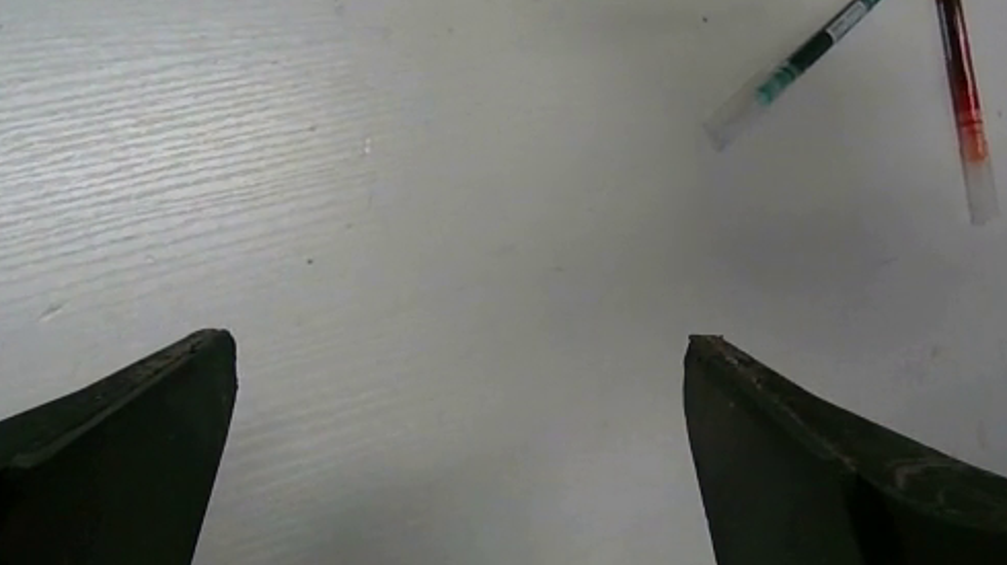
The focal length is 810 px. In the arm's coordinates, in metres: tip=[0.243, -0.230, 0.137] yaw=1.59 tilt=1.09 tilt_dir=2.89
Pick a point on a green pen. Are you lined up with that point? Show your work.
Green pen: at (798, 62)
Where the gripper would land if lowered vertically: (296, 363)
Gap right in the picture ≈ 0.217 m
Gap up in the picture ≈ 0.135 m
Picture right, in the arm's axes = (cos(yaw), sin(yaw)) = (cos(1.59), sin(1.59)) = (-0.019, 1.000)
Picture up, in the arm's axes = (-sin(yaw), cos(yaw)) = (-1.000, -0.019)
Move = gap right * picture right + gap up * picture up = 0.217 * (-0.019, 1.000) + 0.135 * (-1.000, -0.019) = (-0.139, 0.214) m
Goal = tip + move = (0.243, -0.230) + (-0.139, 0.214) = (0.104, -0.016) m
Distance to move = sqrt((-0.139)^2 + 0.214^2) = 0.255 m
Lined up (within 0.02 m)? 0.255 >= 0.02, so no
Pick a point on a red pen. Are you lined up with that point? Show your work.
Red pen: at (960, 79)
Where the gripper would land if lowered vertically: (296, 363)
Gap right in the picture ≈ 0.329 m
Gap up in the picture ≈ 0.146 m
Picture right, in the arm's axes = (cos(yaw), sin(yaw)) = (cos(1.59), sin(1.59)) = (-0.019, 1.000)
Picture up, in the arm's axes = (-sin(yaw), cos(yaw)) = (-1.000, -0.019)
Move = gap right * picture right + gap up * picture up = 0.329 * (-0.019, 1.000) + 0.146 * (-1.000, -0.019) = (-0.152, 0.326) m
Goal = tip + move = (0.243, -0.230) + (-0.152, 0.326) = (0.091, 0.096) m
Distance to move = sqrt((-0.152)^2 + 0.326^2) = 0.360 m
Lined up (within 0.02 m)? 0.360 >= 0.02, so no
